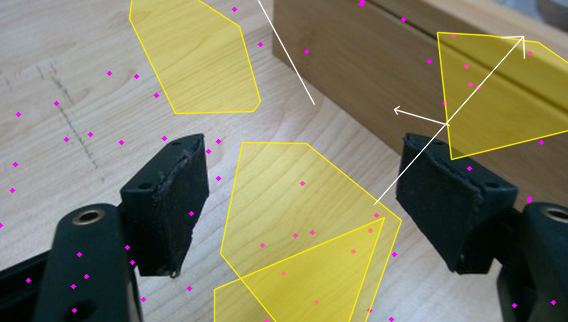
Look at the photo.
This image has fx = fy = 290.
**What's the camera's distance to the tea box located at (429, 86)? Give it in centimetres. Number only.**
14.4

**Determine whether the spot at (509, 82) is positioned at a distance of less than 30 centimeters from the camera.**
Yes.

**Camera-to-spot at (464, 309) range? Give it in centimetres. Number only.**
14.0

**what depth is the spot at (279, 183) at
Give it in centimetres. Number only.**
17.2

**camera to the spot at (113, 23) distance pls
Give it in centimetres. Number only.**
24.6

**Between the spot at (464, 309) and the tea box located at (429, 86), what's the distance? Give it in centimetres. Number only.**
11.0

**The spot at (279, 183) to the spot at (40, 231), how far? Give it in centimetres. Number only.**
12.7

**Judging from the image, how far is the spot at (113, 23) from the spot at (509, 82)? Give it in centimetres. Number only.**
28.4

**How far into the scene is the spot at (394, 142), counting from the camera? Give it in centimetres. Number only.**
18.3

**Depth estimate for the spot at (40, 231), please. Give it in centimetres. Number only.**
14.9

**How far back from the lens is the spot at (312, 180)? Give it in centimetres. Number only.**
17.4

